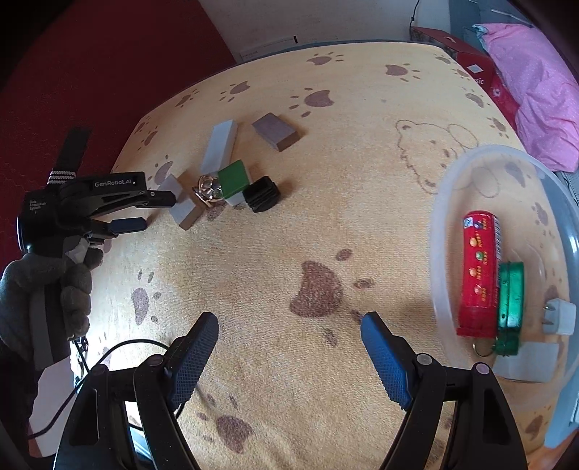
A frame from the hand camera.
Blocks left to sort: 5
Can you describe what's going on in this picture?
A black gripper reaches over a tan, paw-print-patterned surface with a few small blocks on it, while a second gripper held by a gloved hand is at the left and a clear container of small items sits at the right.
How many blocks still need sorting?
5 blocks
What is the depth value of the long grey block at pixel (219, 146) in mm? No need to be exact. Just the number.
233
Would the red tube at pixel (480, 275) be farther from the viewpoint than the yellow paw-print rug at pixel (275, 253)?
No.
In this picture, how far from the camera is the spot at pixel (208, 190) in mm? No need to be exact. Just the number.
211
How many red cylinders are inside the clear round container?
There is one red cylinder in the container.
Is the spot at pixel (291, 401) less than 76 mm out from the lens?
No.
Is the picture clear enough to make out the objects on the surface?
Yes, the scene is well lit and the objects are reasonably sharp.
